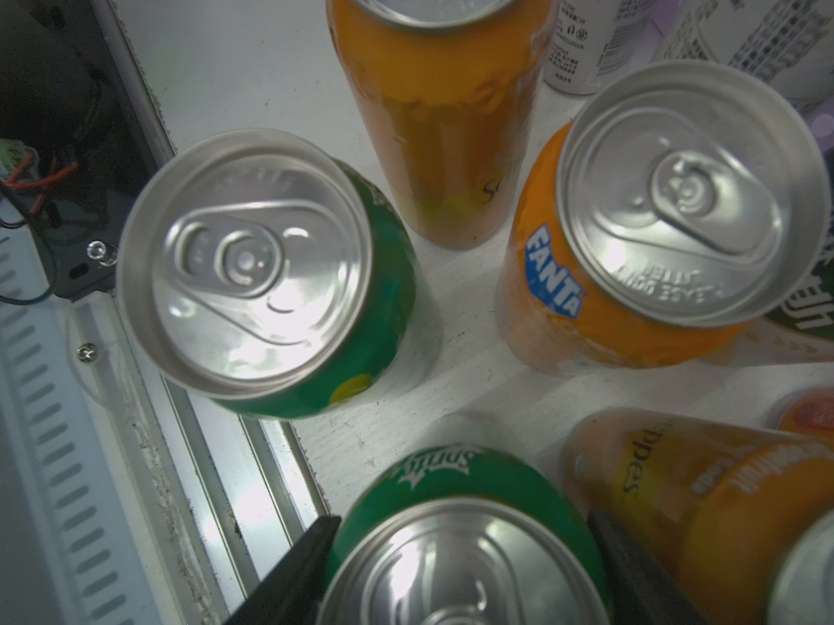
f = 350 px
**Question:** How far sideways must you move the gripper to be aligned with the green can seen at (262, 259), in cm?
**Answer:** left by 4.1

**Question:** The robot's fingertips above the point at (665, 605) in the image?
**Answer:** yes

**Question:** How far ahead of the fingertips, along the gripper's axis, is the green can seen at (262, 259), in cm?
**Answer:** 0.8

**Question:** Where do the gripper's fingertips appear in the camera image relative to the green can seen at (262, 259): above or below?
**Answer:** below

